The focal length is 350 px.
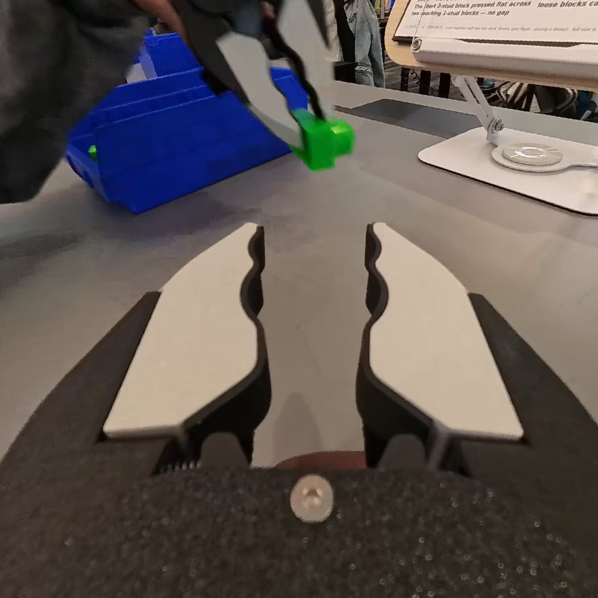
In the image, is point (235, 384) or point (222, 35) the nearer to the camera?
point (235, 384)

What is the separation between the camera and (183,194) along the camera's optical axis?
424mm

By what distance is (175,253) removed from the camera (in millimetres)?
336

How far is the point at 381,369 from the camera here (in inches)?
2.92

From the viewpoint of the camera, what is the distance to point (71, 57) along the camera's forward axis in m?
0.261

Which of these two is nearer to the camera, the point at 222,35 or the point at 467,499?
the point at 467,499

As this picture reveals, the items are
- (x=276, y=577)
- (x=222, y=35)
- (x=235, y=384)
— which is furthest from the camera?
(x=222, y=35)

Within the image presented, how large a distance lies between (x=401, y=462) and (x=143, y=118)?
1.282ft

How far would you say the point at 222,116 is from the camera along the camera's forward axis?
0.394 metres

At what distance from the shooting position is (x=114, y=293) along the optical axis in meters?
0.303

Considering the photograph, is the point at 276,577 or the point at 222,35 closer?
the point at 276,577

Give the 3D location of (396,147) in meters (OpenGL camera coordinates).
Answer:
(0.139, 0.217, -0.472)

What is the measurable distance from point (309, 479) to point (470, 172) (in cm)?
41.9

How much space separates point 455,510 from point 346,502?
0.049ft

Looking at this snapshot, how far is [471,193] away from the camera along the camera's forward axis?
0.355 m

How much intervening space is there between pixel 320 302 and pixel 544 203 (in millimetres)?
253

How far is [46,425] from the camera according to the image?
6.7 centimetres

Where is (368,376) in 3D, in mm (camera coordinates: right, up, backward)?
(14, -15, -73)

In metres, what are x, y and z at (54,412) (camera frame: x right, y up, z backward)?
(-0.044, -0.020, -0.069)

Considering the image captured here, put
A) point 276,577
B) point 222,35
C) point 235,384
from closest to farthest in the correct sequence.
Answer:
1. point 276,577
2. point 235,384
3. point 222,35

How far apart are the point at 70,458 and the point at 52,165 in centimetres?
35.8

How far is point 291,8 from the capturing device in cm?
21.1

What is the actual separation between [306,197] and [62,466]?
1.190ft
